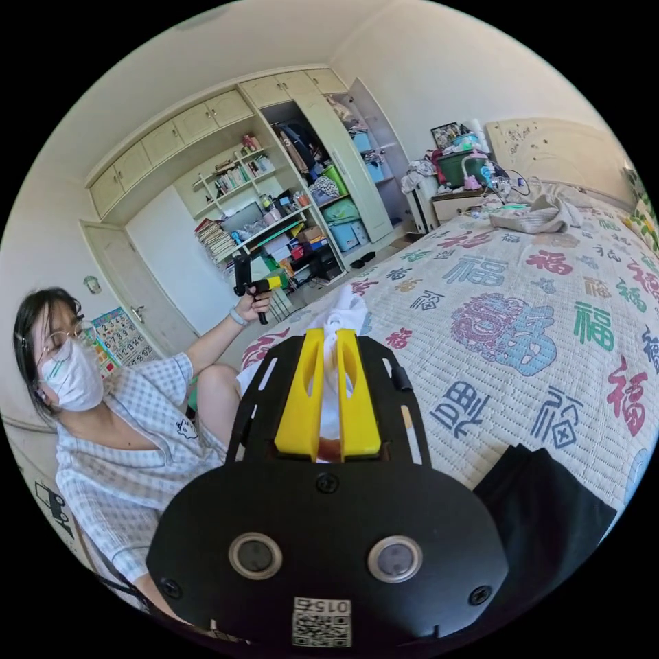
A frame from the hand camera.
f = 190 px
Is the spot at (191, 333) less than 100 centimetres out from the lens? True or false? false
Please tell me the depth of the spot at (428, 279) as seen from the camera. roughly 46.0 centimetres
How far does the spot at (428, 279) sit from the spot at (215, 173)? roughly 254.0 centimetres
